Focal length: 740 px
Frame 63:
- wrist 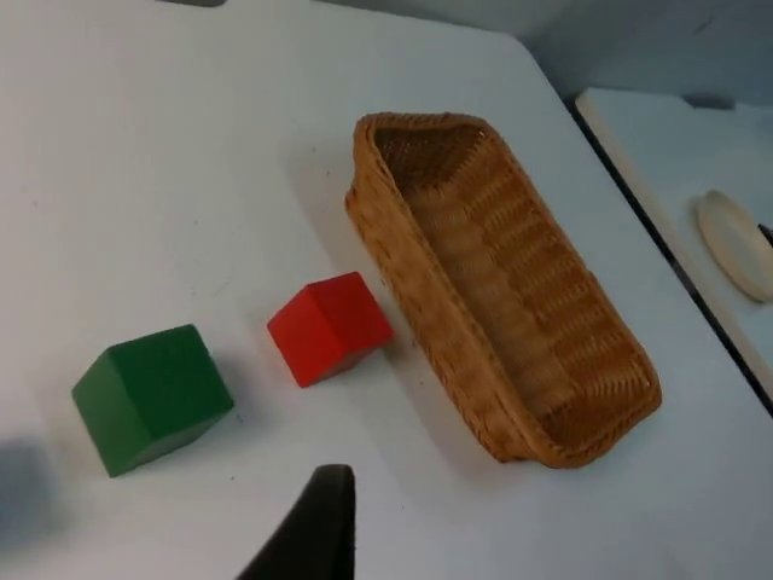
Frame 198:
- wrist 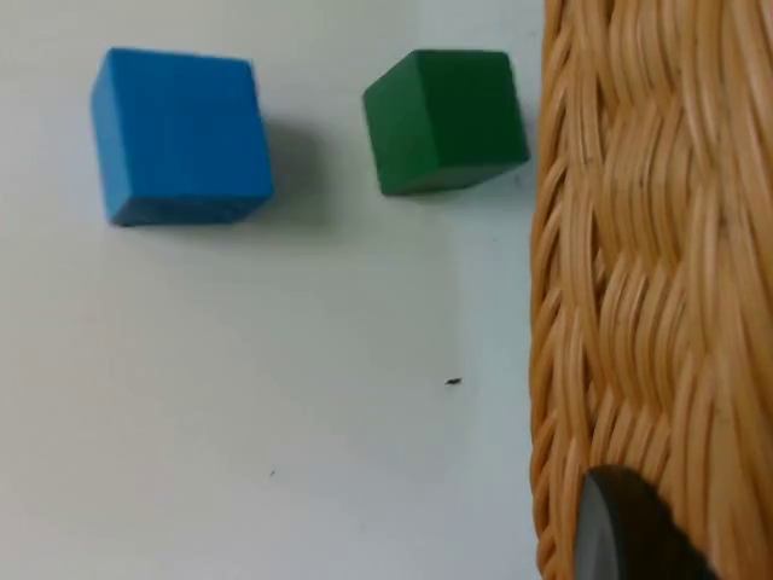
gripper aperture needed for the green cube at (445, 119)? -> approximately 2.7 inches
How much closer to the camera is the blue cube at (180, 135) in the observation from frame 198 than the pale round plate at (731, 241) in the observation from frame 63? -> 34.8 inches
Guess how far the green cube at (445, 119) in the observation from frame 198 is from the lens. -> approximately 12.4 inches
